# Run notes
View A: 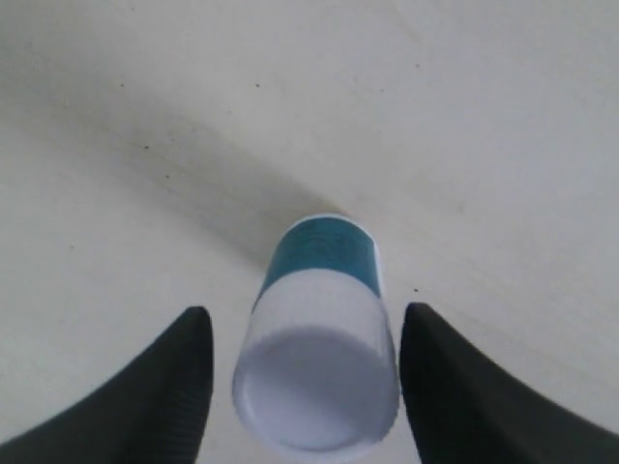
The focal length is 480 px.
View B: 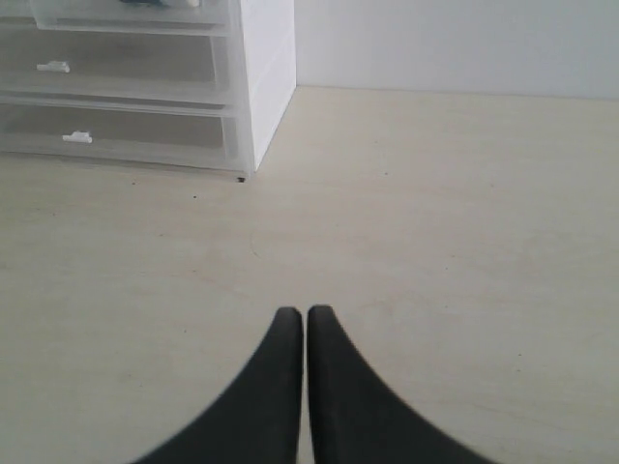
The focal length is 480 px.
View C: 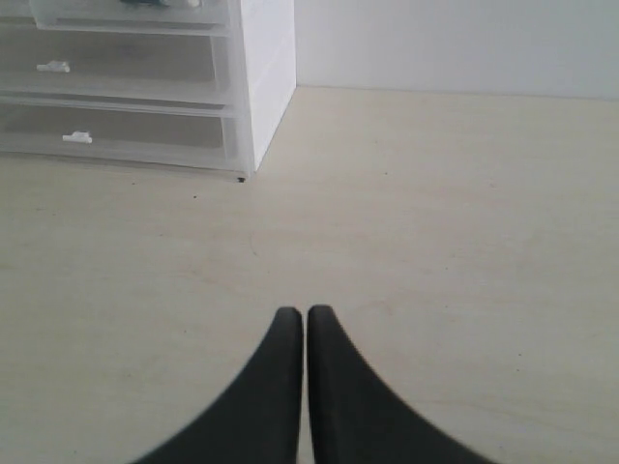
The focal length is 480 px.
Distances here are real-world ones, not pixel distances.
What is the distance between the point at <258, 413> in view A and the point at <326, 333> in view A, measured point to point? around 24 mm
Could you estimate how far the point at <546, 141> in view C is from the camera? around 541 mm
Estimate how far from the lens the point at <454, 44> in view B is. around 607 mm
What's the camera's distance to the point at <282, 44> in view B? around 566 mm
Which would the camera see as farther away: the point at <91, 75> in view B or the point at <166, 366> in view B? the point at <91, 75> in view B
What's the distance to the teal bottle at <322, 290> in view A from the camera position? around 110 mm
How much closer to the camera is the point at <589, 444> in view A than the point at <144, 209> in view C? 384 mm
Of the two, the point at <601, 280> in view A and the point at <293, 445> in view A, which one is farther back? the point at <601, 280> in view A
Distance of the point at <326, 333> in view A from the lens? around 98 mm
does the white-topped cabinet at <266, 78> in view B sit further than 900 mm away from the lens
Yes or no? no
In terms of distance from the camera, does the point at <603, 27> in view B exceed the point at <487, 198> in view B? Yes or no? yes
